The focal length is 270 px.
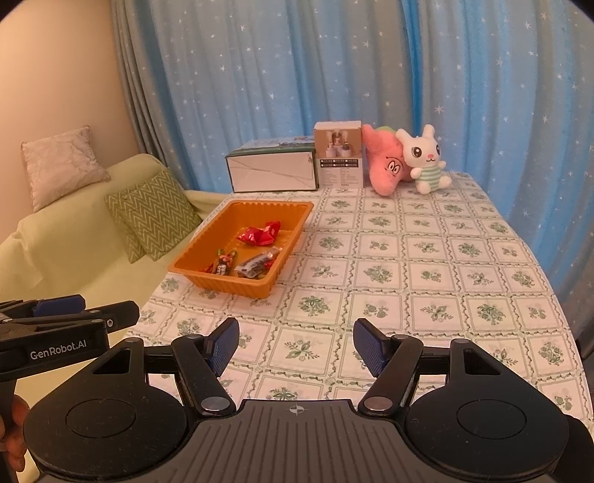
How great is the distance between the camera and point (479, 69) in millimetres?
602

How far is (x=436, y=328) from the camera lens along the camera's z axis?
14.67 inches

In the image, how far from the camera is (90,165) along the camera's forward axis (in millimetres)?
1061

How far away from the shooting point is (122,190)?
3.920ft

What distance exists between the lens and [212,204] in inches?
53.46

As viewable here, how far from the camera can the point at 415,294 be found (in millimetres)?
434

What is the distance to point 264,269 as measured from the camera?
515mm

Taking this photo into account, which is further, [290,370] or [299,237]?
[299,237]

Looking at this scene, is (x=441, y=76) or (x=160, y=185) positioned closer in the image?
(x=441, y=76)

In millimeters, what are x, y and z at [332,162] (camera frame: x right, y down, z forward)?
(102, -270, 756)

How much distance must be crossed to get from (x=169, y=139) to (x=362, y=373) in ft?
5.116

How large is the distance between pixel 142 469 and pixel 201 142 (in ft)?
5.084

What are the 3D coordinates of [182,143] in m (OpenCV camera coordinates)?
(-0.675, -0.674, 1.458)

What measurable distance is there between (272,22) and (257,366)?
1144 millimetres

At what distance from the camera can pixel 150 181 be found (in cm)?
127.7

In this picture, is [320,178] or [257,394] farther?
[320,178]

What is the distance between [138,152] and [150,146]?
0.404 ft
